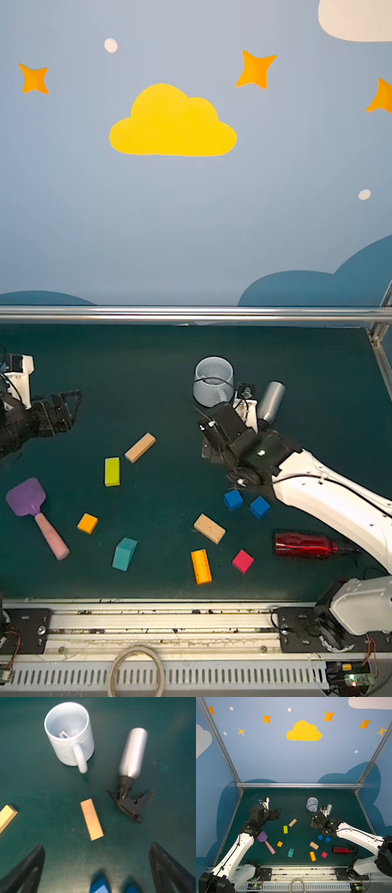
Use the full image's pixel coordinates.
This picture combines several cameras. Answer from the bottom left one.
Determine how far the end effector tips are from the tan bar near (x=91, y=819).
Distance is 13.2 cm.
